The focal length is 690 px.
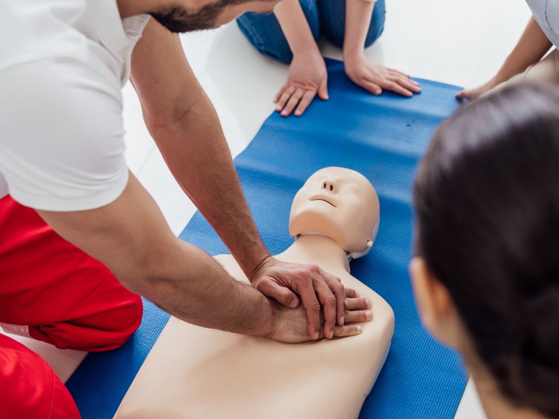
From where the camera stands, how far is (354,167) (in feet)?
6.89

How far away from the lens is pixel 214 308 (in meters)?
1.34

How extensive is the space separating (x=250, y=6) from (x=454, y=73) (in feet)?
4.43

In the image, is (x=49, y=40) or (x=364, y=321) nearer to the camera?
(x=49, y=40)

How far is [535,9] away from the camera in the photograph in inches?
69.9

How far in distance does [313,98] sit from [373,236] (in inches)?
26.3

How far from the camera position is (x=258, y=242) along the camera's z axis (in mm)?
1657

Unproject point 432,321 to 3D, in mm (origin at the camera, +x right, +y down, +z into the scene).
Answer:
(166, 122, 744)

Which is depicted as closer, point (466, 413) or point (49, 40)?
point (49, 40)

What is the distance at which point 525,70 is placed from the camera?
2.13 m

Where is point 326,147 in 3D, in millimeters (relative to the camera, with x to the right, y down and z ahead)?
(149, -195, 2182)

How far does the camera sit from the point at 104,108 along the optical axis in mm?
1084

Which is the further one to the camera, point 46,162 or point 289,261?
point 289,261

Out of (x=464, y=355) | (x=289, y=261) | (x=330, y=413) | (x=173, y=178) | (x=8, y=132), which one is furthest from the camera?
(x=173, y=178)

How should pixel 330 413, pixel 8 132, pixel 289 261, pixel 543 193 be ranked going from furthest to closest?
1. pixel 289 261
2. pixel 330 413
3. pixel 8 132
4. pixel 543 193

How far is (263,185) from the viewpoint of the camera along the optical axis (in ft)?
6.94

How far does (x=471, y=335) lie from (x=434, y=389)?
96 centimetres

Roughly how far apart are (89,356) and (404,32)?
5.21 ft

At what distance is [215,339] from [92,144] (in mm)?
619

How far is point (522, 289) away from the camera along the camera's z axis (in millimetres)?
645

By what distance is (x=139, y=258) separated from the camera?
1.19 metres

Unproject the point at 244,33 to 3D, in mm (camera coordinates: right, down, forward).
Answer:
(-125, -645, 2551)

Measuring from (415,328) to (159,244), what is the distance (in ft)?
2.63
